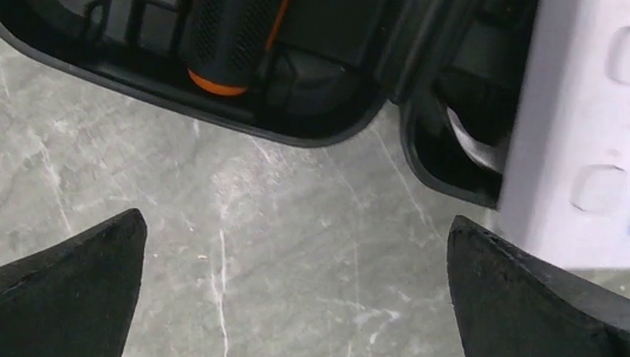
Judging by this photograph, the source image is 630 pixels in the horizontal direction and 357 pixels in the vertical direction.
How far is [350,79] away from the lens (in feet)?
0.653

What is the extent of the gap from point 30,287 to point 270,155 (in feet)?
0.467

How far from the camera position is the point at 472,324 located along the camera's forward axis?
0.410 feet

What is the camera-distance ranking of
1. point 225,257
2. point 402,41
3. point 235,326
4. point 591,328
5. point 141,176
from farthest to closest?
point 235,326, point 225,257, point 141,176, point 402,41, point 591,328

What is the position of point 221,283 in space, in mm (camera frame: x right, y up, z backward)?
(-46, -52, -254)

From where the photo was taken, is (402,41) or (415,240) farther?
(415,240)

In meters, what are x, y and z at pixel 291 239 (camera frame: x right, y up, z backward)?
(-0.011, -0.029, -0.246)

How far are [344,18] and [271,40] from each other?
0.029 metres

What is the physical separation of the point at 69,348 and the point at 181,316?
0.163 m

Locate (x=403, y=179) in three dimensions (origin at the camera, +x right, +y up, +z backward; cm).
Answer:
(4.1, 0.0, -23.5)

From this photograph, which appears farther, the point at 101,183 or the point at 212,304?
the point at 212,304

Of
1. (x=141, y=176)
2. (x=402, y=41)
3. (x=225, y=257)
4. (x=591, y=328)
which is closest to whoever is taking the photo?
(x=591, y=328)

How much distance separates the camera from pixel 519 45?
0.182 m

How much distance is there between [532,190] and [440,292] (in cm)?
11.9

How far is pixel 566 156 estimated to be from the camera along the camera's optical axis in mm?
154

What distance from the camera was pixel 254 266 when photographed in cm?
25.1

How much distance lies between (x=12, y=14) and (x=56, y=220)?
0.100m

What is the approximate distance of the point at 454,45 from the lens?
17.7 cm

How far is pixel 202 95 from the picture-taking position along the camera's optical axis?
18.5 cm

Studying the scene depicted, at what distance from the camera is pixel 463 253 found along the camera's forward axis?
0.434 ft

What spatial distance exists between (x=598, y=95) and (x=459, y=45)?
50 millimetres

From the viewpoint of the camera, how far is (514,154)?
0.545 ft
